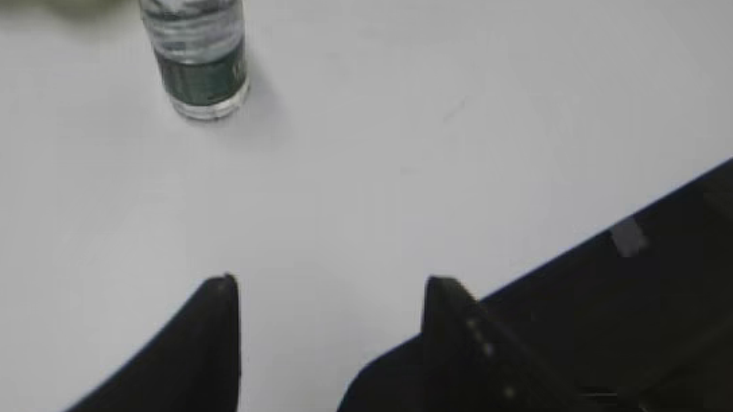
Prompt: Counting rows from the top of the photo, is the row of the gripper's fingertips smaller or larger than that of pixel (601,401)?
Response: Smaller.

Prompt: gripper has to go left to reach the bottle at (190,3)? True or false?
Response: True.

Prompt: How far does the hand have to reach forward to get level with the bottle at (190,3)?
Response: About 251 mm.

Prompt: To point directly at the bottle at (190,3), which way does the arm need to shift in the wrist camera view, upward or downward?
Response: Up.

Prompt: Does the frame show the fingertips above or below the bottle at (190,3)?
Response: Below.

